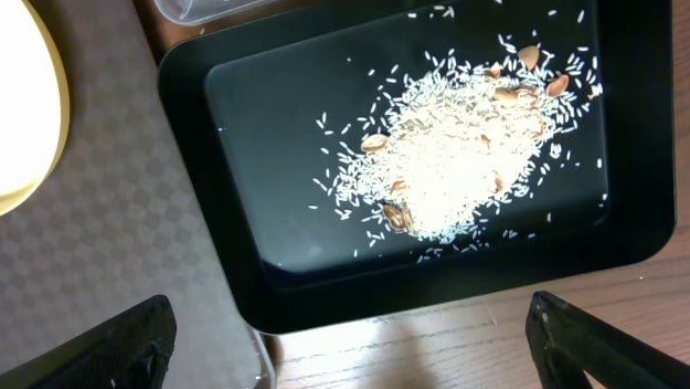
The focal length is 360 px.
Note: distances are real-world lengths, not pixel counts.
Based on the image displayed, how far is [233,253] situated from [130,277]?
0.324 feet

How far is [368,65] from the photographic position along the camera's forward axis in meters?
0.228

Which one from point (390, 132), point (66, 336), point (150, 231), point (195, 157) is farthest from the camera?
point (66, 336)

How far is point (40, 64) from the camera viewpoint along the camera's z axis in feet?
0.745

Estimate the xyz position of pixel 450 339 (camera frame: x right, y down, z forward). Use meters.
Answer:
(0.084, 0.115, 0.282)

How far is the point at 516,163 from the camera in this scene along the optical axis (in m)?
0.239

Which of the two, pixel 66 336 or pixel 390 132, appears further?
pixel 66 336

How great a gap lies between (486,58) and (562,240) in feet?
0.450

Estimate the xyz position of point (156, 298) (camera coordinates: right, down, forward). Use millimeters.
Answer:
(-47, 26, 89)

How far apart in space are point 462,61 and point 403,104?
0.045m

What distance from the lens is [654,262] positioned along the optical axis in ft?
0.855

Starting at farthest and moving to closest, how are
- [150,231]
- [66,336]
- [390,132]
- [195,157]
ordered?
[66,336] → [150,231] → [390,132] → [195,157]

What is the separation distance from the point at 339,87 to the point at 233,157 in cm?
8.6

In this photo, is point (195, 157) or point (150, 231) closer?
point (195, 157)

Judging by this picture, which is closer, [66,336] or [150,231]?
[150,231]

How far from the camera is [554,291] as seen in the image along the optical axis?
0.882 ft

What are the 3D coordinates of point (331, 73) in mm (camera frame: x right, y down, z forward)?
(-8, -78, 230)

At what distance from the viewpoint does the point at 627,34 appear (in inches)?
8.04

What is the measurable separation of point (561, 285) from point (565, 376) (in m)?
0.218

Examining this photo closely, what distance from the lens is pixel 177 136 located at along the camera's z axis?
20.3 centimetres

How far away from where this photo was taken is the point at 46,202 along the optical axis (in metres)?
0.258

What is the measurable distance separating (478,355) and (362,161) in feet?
0.599

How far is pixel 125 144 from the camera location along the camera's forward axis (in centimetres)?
24.6
